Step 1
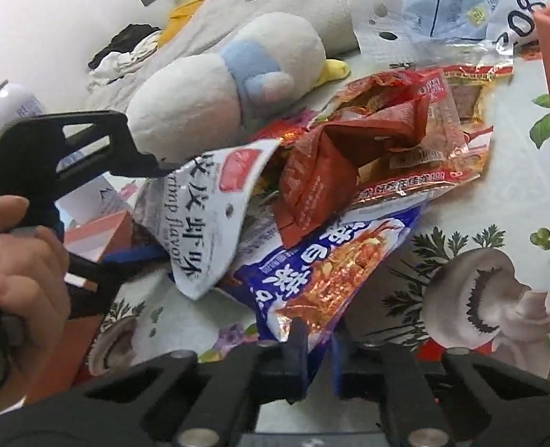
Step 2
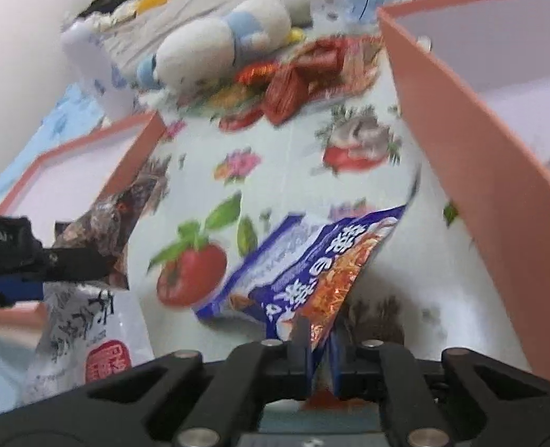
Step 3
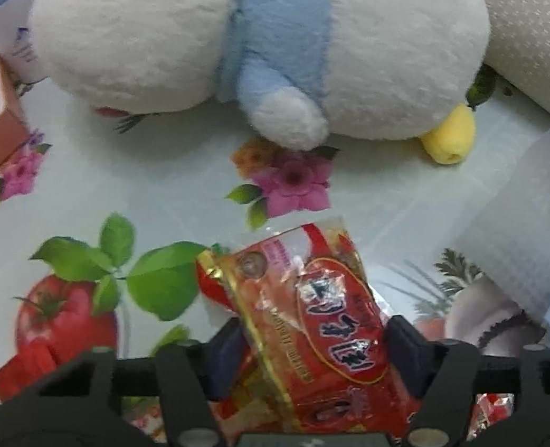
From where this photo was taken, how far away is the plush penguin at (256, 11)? 0.139 meters.
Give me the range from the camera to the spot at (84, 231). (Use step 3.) 0.198 meters.
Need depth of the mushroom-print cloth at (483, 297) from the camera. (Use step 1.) 0.161 meters.
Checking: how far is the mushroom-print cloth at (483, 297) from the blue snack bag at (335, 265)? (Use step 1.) 0.076 meters.
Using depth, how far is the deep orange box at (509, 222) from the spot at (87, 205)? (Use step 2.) 0.491 meters.
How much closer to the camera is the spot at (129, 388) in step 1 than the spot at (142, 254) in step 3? 0.113 meters.
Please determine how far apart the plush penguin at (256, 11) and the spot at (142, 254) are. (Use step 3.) 0.125 meters.
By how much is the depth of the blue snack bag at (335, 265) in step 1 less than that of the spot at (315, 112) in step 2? 0.237 meters.
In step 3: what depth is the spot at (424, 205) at 0.186 meters.
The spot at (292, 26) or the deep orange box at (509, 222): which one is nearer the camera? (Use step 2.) The deep orange box at (509, 222).
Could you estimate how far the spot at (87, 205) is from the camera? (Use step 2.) 0.487 meters.
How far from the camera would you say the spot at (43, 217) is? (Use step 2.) 0.523 meters.
